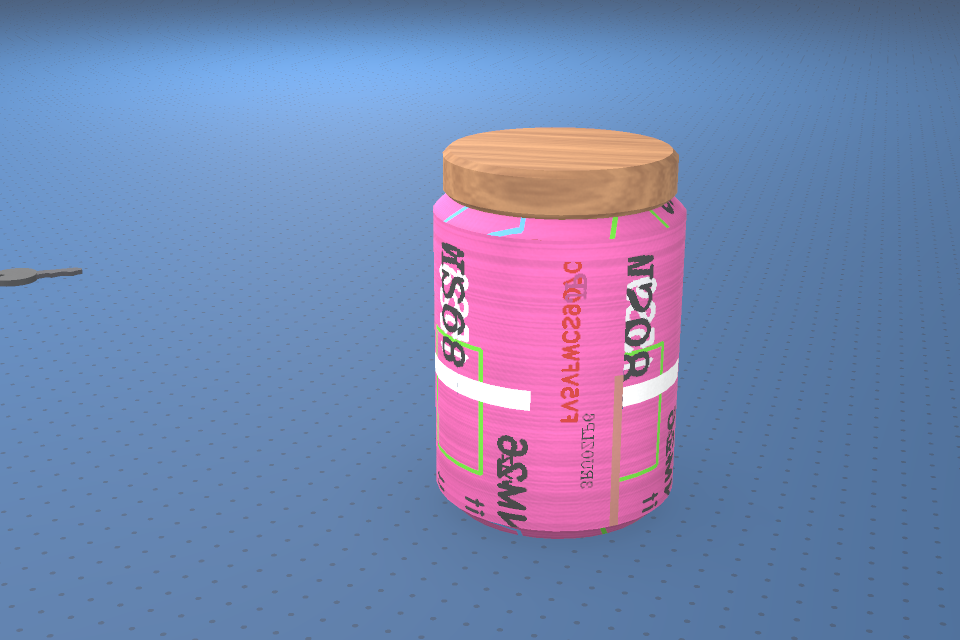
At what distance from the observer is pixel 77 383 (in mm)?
546

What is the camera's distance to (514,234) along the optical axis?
1.247 feet

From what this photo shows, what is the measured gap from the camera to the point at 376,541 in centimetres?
41.4

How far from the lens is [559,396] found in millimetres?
392

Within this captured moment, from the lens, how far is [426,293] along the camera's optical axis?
0.67 metres

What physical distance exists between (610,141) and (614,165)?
0.126 feet

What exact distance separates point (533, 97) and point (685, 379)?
78.4cm

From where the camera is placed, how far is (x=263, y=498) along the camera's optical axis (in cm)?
44.3

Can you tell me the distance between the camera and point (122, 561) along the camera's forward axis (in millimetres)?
401

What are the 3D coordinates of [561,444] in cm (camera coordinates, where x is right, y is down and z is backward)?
(2.6, 3.9, -39.8)

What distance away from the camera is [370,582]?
1.277 ft

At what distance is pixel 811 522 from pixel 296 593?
17.2 centimetres

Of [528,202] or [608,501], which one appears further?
[608,501]

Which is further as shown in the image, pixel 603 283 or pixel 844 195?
pixel 844 195

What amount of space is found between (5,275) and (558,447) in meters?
0.41

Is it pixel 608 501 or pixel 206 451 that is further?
pixel 206 451

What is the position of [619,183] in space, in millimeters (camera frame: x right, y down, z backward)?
(41, -41, -378)
